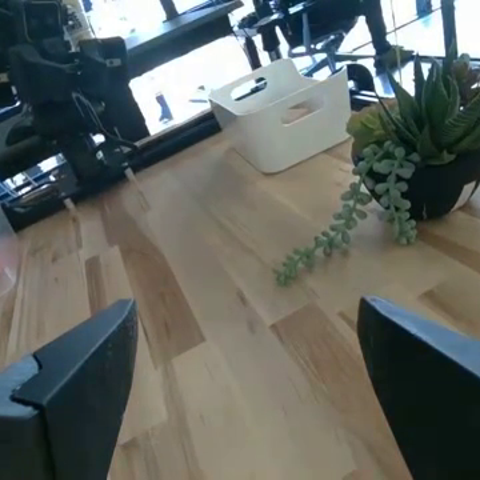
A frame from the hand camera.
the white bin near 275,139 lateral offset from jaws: right 6.2 cm
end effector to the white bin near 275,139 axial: 41.0 cm
